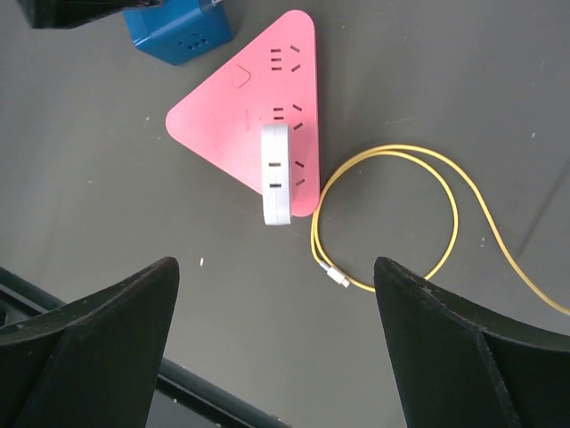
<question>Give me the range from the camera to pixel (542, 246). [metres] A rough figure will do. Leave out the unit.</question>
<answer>0.26</answer>
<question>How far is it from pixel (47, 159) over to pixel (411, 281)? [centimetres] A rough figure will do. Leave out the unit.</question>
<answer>39</answer>
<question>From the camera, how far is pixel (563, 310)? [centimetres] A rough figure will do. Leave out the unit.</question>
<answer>27</answer>
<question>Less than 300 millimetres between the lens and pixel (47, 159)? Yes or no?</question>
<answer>no</answer>
